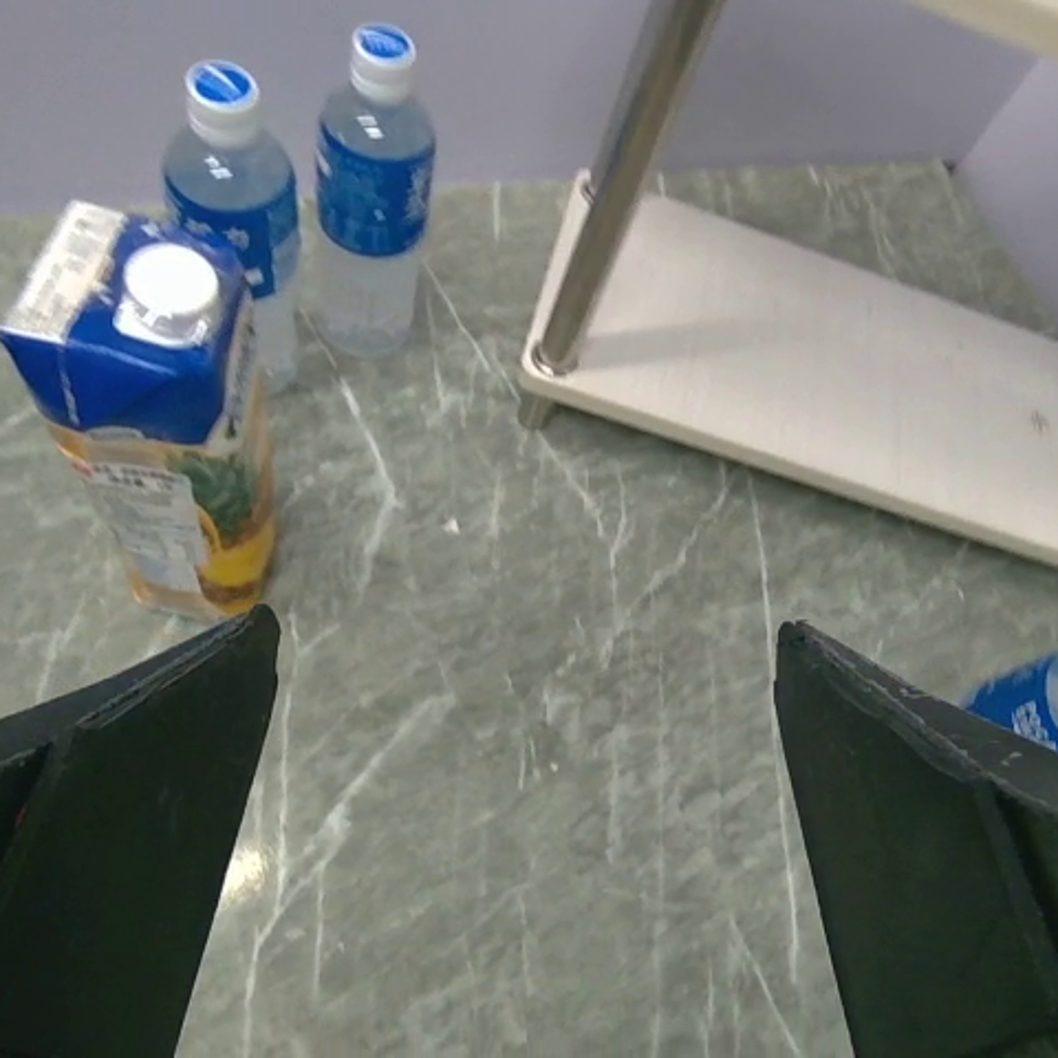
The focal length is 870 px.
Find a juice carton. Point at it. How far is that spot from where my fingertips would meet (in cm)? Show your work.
Where the fingertips would meet: pixel (524, 637), depth ≈ 14.9 cm
Juice carton: pixel (128, 329), depth ≈ 28.6 cm
Ahead = object depth - fingertip depth = 28.6 - 14.9 = 13.7 cm
Right of the fingertips ≈ -13.8 cm
Down from the fingertips ≈ -8.6 cm
Straight-line distance = sqrt(ahead^2 + right^2 + down^2) = sqrt(13.7^2 + (-13.8)^2 + (-8.6)^2) = 21.3 cm
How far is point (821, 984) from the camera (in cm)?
47.1
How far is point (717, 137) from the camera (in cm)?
74.0
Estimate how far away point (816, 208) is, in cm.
77.8
